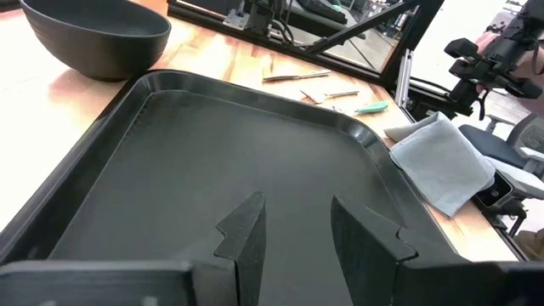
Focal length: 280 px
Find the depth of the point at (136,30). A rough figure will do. approx. 44 cm
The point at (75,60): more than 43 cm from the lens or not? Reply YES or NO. NO
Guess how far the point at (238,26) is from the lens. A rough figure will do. approx. 74 cm
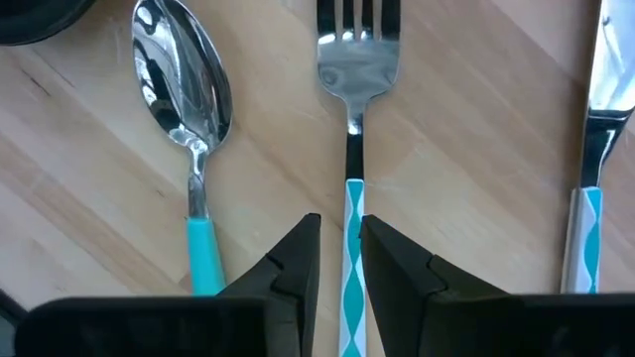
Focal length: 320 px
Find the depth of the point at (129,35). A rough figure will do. approx. 13 cm
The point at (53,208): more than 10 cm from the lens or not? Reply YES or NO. YES
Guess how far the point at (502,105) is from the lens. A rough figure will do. approx. 11 cm
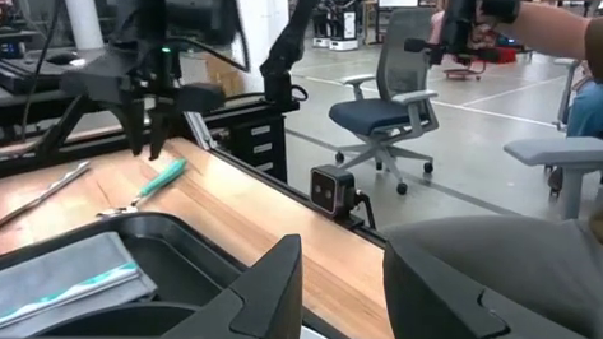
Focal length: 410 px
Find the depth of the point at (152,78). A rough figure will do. approx. 45 cm
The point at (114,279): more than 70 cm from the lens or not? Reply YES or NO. NO
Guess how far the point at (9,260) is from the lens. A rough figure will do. approx. 40 cm
